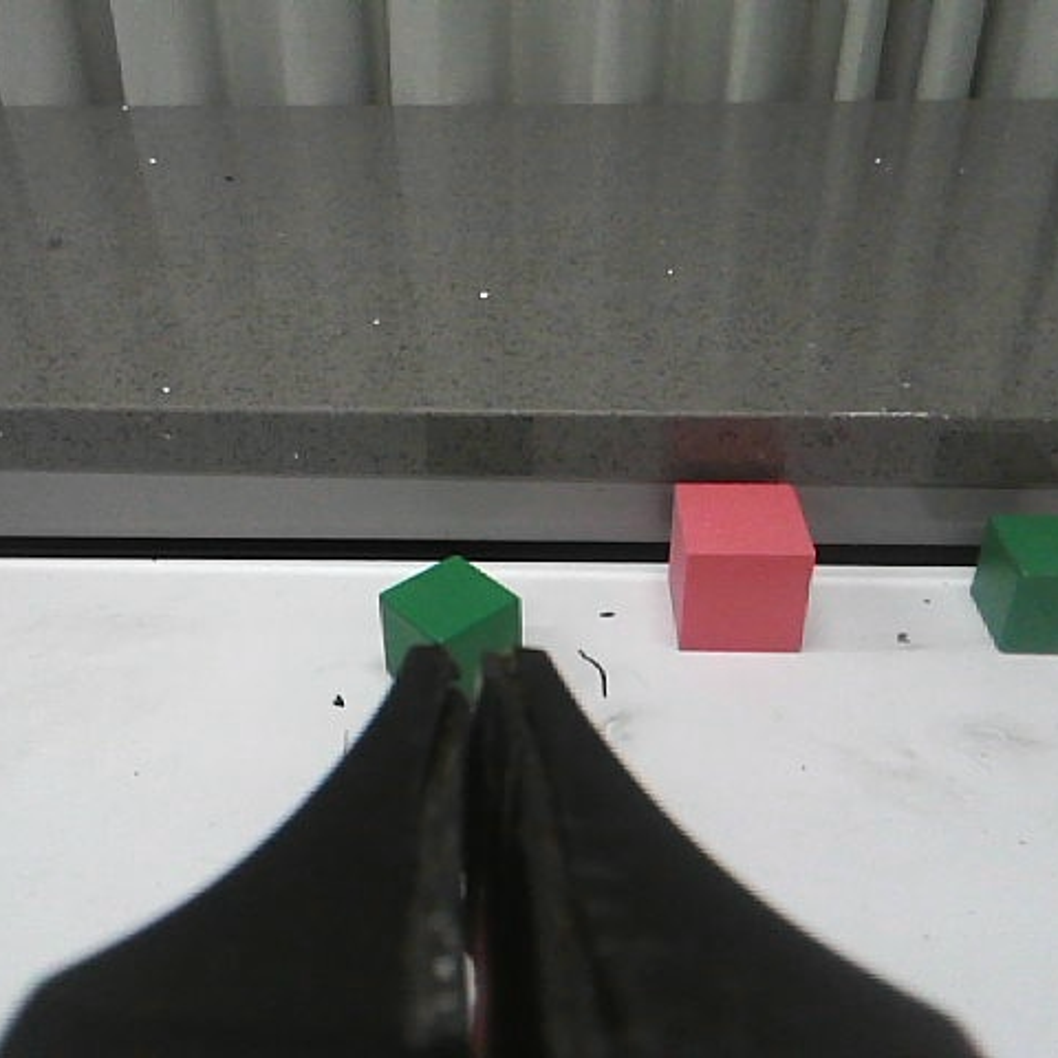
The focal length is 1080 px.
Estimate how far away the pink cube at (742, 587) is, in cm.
53.7
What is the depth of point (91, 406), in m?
0.57
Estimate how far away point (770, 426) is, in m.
0.54
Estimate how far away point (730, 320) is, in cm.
63.5
